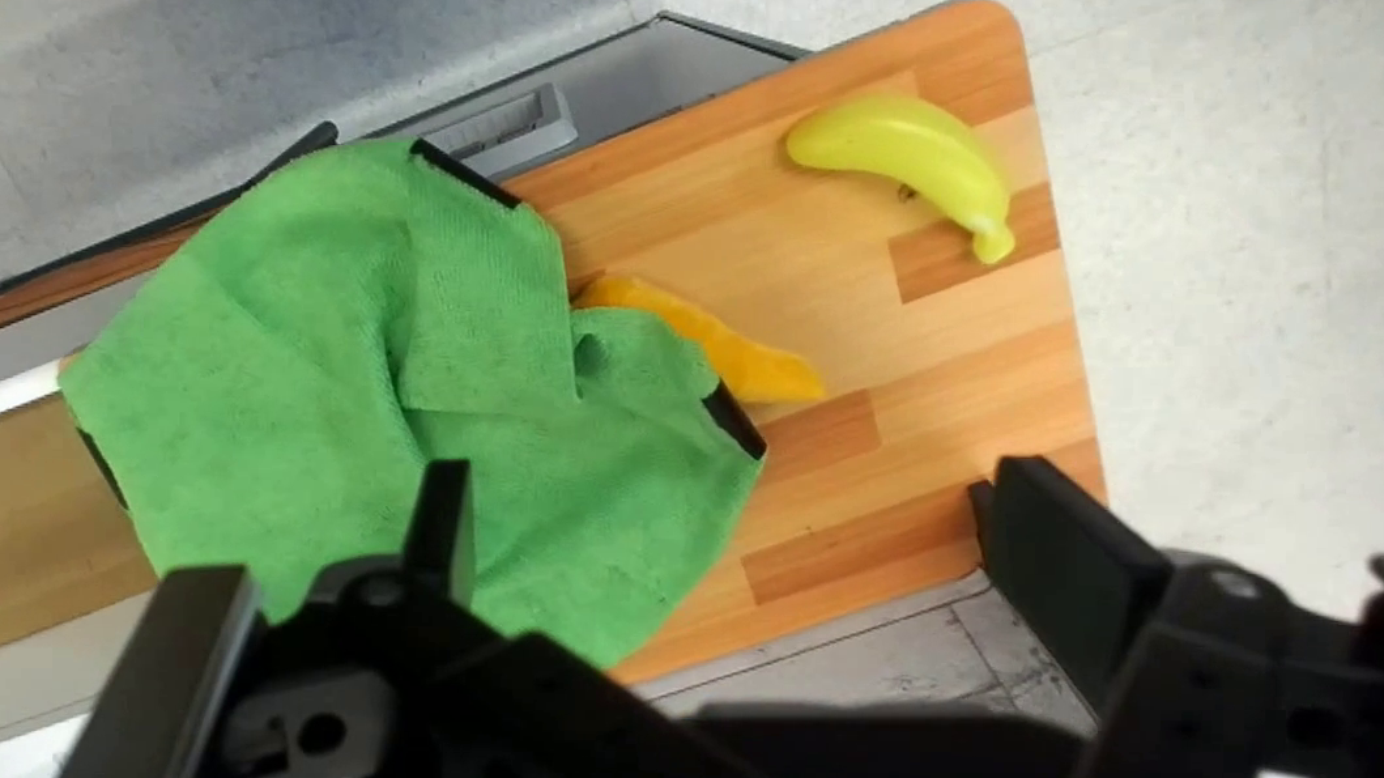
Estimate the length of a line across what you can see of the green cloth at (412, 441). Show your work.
True size ~ 27.5 cm
Endpoints: (169, 257), (659, 628)
Size in pixels = sqrt((659 - 169)**2 + (628 - 257)**2) = 615 px
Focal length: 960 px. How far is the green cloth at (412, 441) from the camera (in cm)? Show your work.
Distance from the camera = focal length * true size / size in pixels = 960 * 27.5 / 615 = 42.9 cm
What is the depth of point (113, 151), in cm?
92.0
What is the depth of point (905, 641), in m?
0.463
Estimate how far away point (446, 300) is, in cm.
37.1
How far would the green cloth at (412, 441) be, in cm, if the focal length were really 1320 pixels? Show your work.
Distance from the camera = focal length * true size / size in pixels = 1320 * 27.5 / 615 = 59.0 cm
